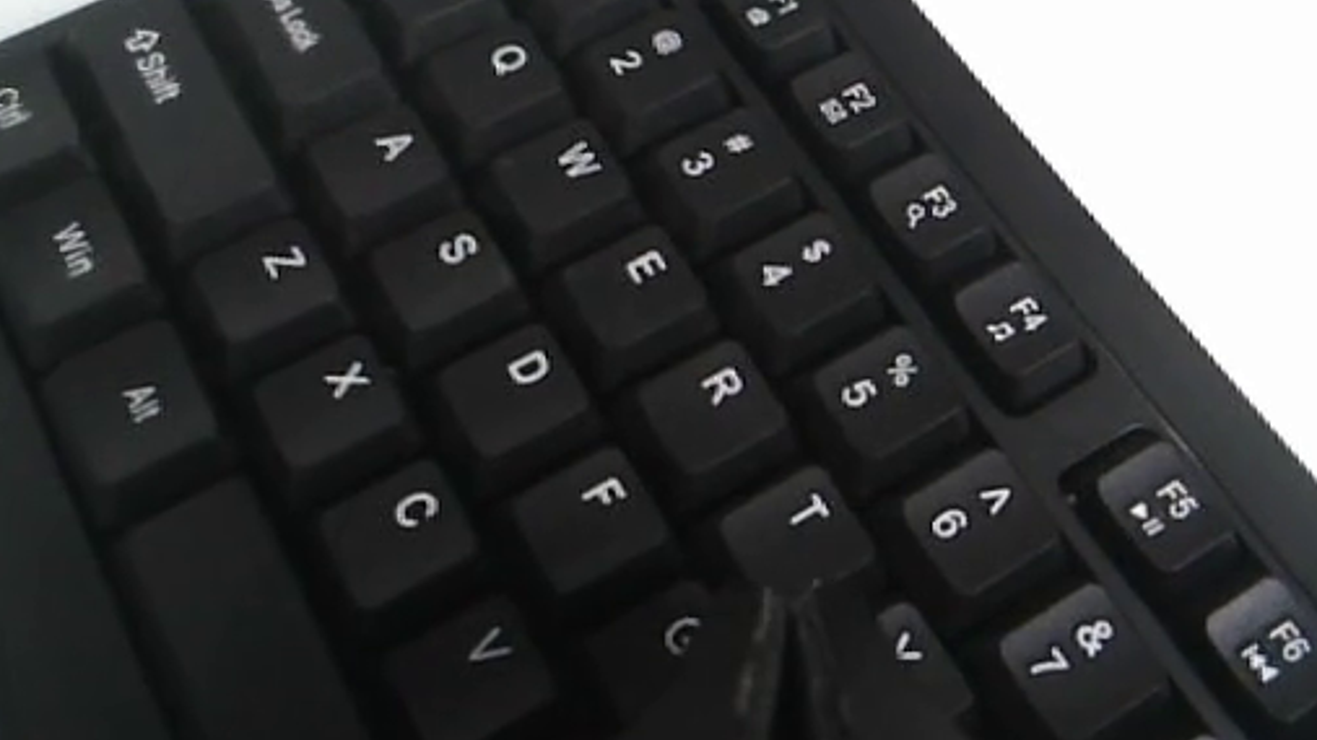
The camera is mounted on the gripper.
> The keyboard is how far from the camera? Tell me briefly.
Depth: 6.4 inches.
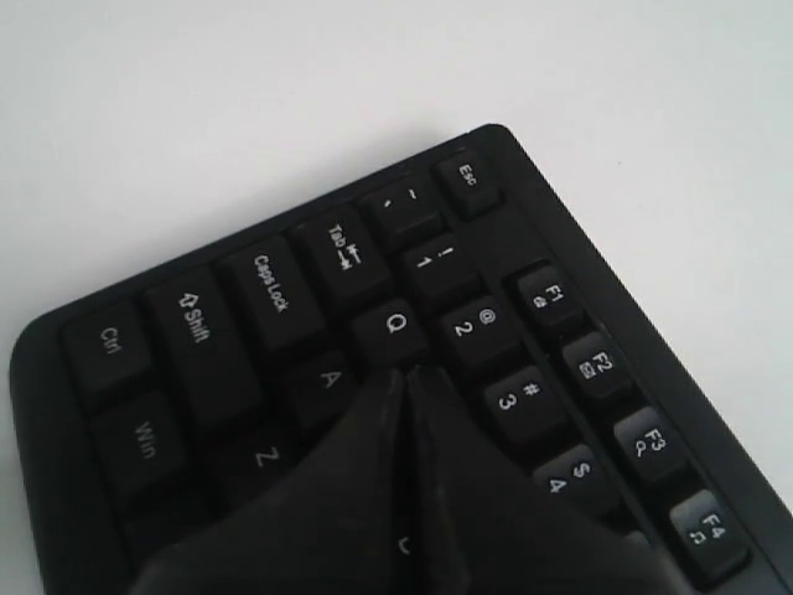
> The key at pixel 216,374 is how far from the camera? Tell me briefly.
Depth: 5.4 inches.
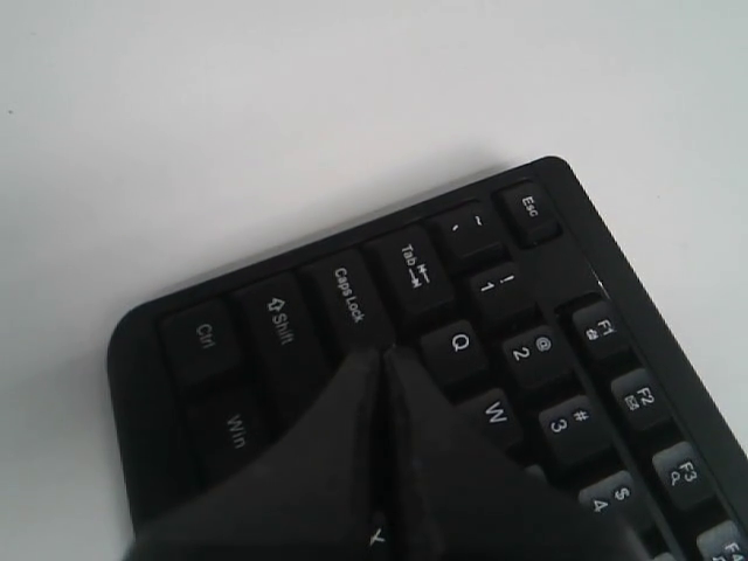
> The keyboard is how far from the camera? Tell me briefly.
Depth: 6.1 inches.
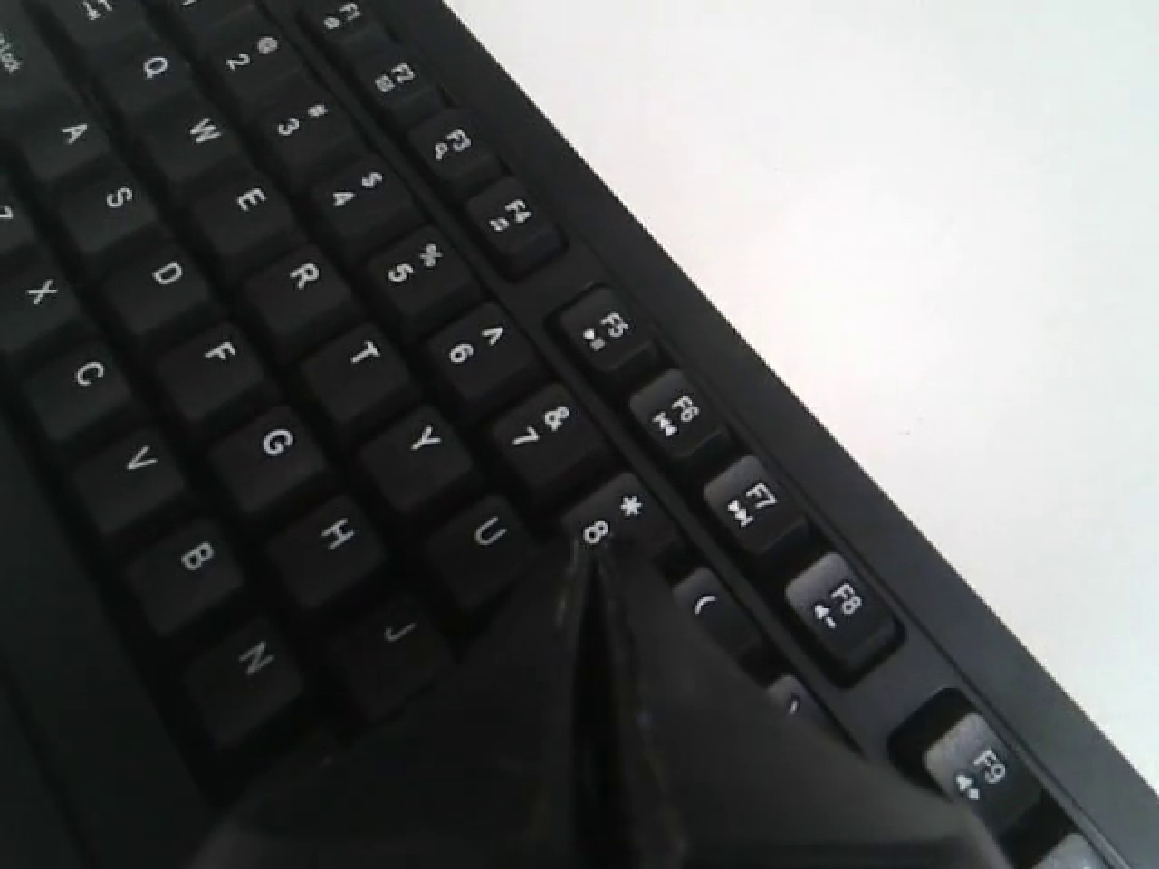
> The keyboard is how far from the camera? Tell me briefly.
Depth: 5.9 inches.
